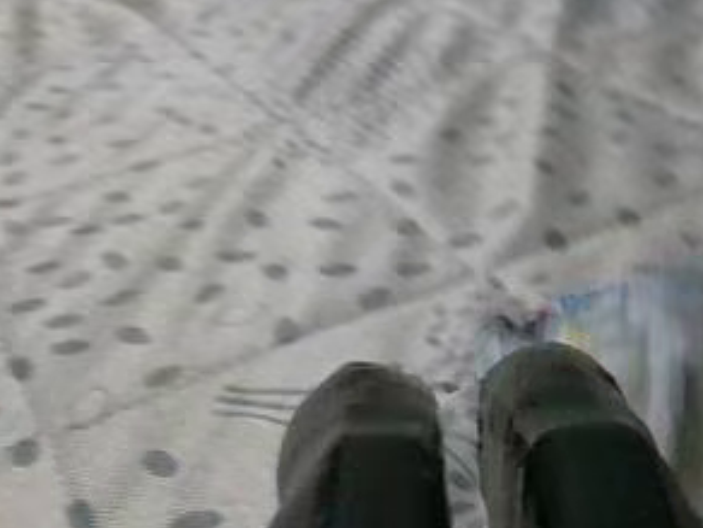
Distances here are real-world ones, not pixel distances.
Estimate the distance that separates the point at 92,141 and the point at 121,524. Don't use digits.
Seventeen centimetres
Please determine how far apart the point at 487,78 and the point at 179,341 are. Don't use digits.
Sixteen centimetres
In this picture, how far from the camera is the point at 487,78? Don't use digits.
Thirty-two centimetres
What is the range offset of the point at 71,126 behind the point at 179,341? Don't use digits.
Eleven centimetres
